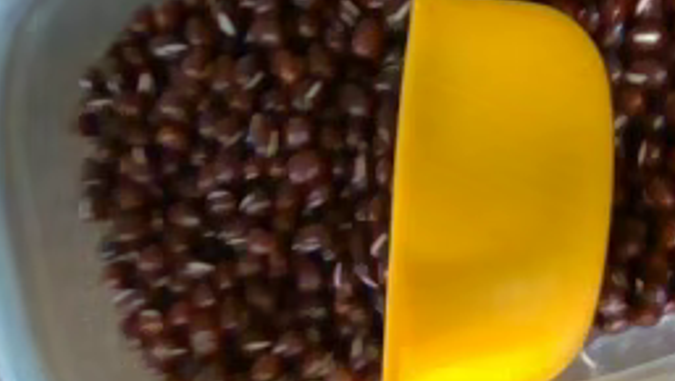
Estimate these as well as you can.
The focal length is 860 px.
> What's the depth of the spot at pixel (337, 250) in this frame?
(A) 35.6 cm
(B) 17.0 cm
B
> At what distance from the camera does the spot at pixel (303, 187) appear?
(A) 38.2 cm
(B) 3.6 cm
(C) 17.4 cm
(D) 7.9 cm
C
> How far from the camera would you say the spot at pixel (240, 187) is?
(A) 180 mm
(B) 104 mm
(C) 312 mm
A
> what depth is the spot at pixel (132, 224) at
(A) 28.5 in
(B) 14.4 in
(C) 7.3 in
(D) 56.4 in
C
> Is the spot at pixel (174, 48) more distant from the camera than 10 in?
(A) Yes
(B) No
B
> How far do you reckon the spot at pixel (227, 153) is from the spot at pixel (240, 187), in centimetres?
0.8 cm
